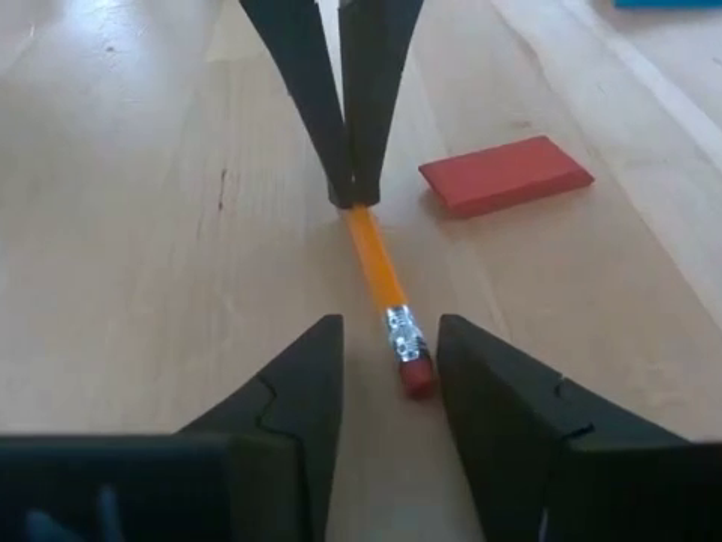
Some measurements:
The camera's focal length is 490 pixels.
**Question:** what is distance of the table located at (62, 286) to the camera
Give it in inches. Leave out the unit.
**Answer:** 4.3

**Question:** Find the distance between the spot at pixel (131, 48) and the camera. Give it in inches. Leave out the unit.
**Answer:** 7.5

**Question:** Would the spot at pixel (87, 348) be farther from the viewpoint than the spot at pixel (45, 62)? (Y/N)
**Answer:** N

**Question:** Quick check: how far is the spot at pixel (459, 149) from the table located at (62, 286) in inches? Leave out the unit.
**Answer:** 4.2

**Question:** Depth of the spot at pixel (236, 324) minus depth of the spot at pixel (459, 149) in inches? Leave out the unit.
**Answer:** -1.5

